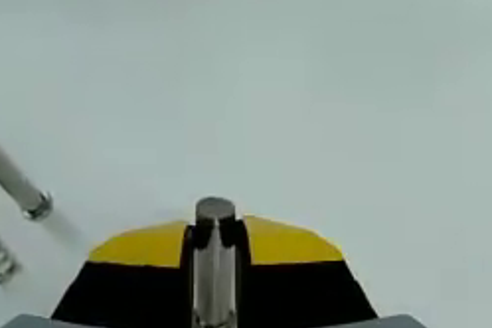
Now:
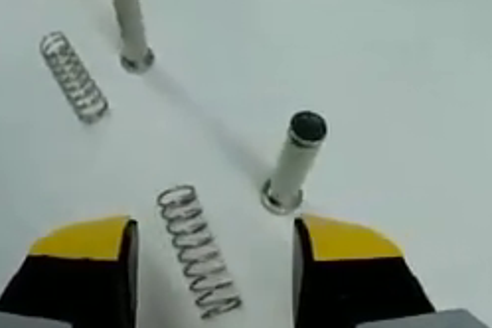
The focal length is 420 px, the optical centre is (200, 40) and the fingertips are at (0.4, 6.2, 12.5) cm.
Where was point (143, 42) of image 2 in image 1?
[33, 191]
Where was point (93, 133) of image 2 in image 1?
[7, 291]
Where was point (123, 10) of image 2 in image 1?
out of view
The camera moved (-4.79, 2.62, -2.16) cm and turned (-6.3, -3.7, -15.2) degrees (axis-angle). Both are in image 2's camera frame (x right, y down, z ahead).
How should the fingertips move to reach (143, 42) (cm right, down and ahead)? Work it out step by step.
Match in image 1: (33, 191)
Lens distortion: too large to triangulate
Depth by eye ≈ 19.5 cm
Right of the camera = (x - centre x) * depth / focal length = (143 - 200) * 19.5 / 420 = -2.6 cm
Down from the camera = (y - centre y) * depth / focal length = (42 - 40) * 19.5 / 420 = 0.1 cm
Offset = (right, down, depth) - fingertips = (-2.6, 0.1, 19.5) - (0.4, 6.2, 12.5) = (-3.0, -6.1, 7.0) cm
Would the fingertips close on that exact spot? no
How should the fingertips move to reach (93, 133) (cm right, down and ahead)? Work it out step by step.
Match in image 1: (7, 291)
Lens distortion: too large to triangulate
Depth by eye ≈ 17.7 cm
Right of the camera ≈ -4.7 cm
Down from the camera ≈ 4.1 cm
Offset = (right, down, depth) - fingertips = (-4.7, 4.1, 17.7) - (0.4, 6.2, 12.5) = (-5.1, -2.1, 5.2) cm
Would the fingertips close on that exact spot? no
